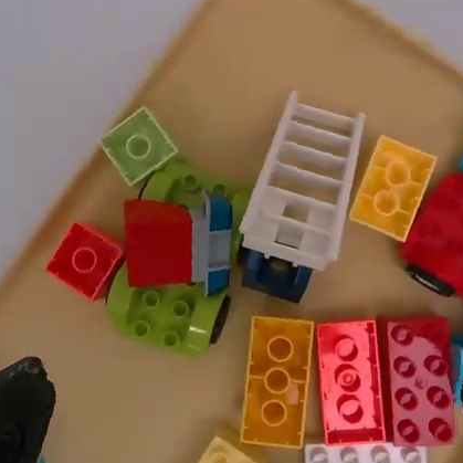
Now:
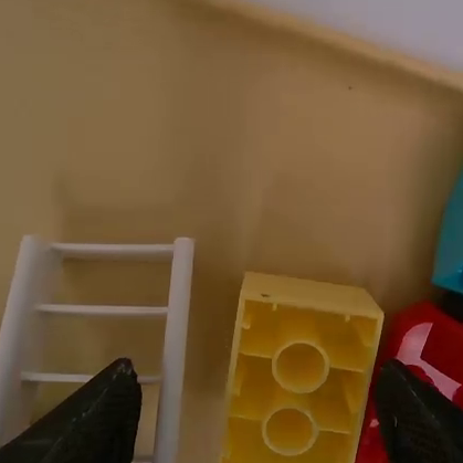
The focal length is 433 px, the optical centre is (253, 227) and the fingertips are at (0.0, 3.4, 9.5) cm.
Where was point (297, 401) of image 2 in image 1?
[392, 190]
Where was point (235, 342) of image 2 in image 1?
[373, 155]
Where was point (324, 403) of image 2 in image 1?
[403, 196]
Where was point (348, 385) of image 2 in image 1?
[414, 189]
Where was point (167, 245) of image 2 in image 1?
[350, 117]
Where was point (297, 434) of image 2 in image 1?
[388, 206]
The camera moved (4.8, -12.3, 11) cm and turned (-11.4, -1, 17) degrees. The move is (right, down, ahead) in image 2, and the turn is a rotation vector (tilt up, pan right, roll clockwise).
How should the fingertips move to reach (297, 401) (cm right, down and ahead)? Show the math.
In image 1: (392, 190)
Lens distortion: small
Corrected for the turn = (392, 190) rotated by (11.4, 1, -17) degrees = (376, 58)
Parallax in y = 58 - 401 = -343 px
Pixels from centre = 58 - 227 = -169 px
Depth = (focal length * move down - pixels from centre * move ahead) / parallax = (433 * (-12.3) - (-169) * 11) / (-343) = (-5325.9 - (-1859)) / (-343) = -3466.9 / (-343) = 10.1 cm
Right of the camera = (x - centre x) * depth / focal length = (297 - 253) * 10.1 / 433 = 1.0 cm
Down from the camera = (y - centre y) * depth / focal length = (401 - 227) * 10.1 / 433 = 4.1 cm
Offset = (right, down, depth) - fingertips = (1.0, 4.1, 10.1) - (0.0, 3.4, 9.5) = (1.0, 0.7, 0.6) cm
Between the fingers? yes
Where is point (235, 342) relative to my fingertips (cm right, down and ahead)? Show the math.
In image 1: (373, 155)
Lens distortion: small
Corrected for the turn = (373, 155) rotated by (11.4, 1, -17) degrees = (348, 27)
Parallax in y = 27 - 342 = -315 px
Pixels from centre = 27 - 227 = -200 px
Depth = (focal length * move down - pixels from centre * move ahead) / parallax = (433 * (-12.3) - (-200) * 11) / (-315) = (-5325.9 - (-2200)) / (-315) = -3125.9 / (-315) = 9.9 cm
Right of the camera = (x - centre x) * depth / focal length = (235 - 253) * 9.9 / 433 = -0.4 cm
Down from the camera = (y - centre y) * depth / focal length = (342 - 227) * 9.9 / 433 = 2.6 cm
Offset = (right, down, depth) - fingertips = (-0.4, 2.6, 9.9) - (0.0, 3.4, 9.5) = (-0.4, -0.8, 0.4) cm
Between the fingers? maybe
